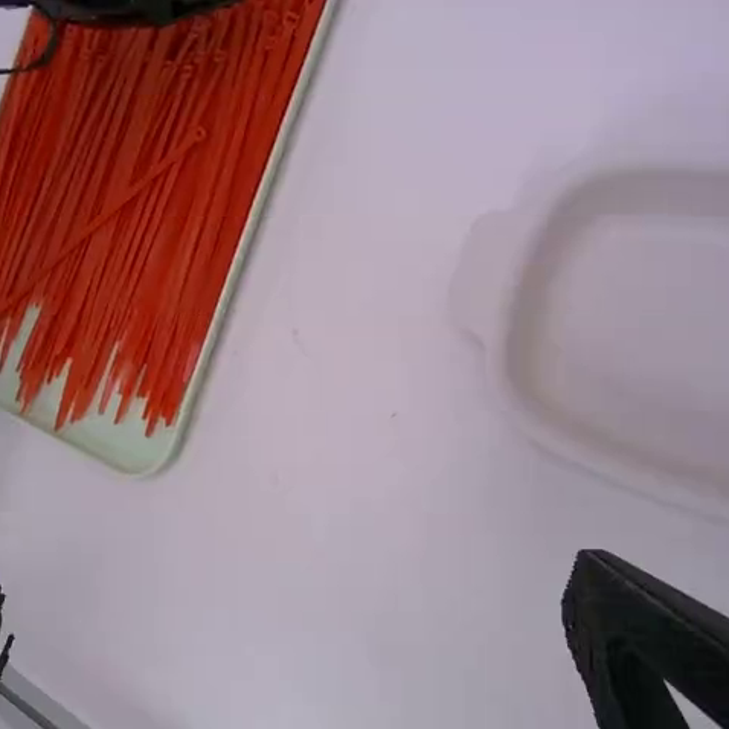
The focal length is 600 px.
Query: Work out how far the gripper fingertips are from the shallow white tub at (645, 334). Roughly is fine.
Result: Roughly 10 inches.
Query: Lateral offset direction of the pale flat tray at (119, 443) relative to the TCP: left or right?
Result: Left.
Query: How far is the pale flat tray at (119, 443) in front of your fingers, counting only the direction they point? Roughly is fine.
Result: Roughly 11 inches.
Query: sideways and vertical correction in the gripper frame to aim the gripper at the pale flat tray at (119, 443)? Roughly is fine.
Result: 4 inches left; 6 inches down.
